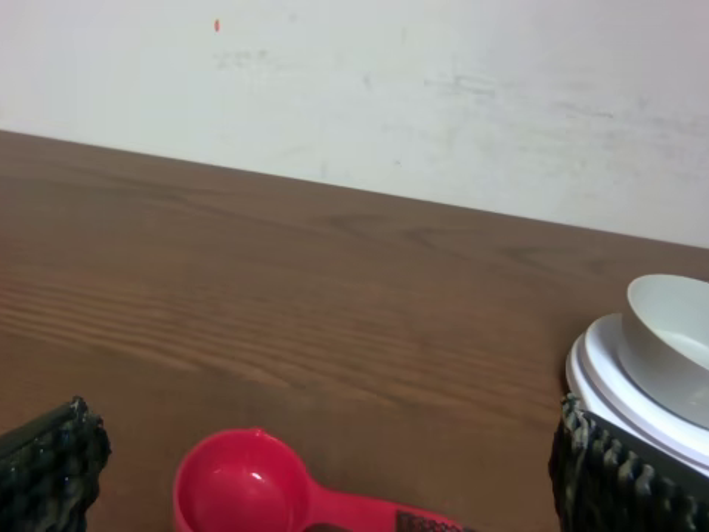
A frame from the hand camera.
Depth comparison of the spot at pixel <71, 120> and the spot at pixel <285, 263>: the farther is the spot at pixel <71, 120>.
The range from the camera to the spot at pixel <405, 454> is 29.1 centimeters.
As for the spot at pixel <268, 197> and the spot at pixel <684, 373>, the farther away is the spot at pixel <268, 197>.
Straight-line distance, the spot at pixel <268, 197> to the spot at pixel <424, 40>: 24.7 centimeters.
The spot at pixel <424, 40> has a depth from the camera of 53.1 centimeters.
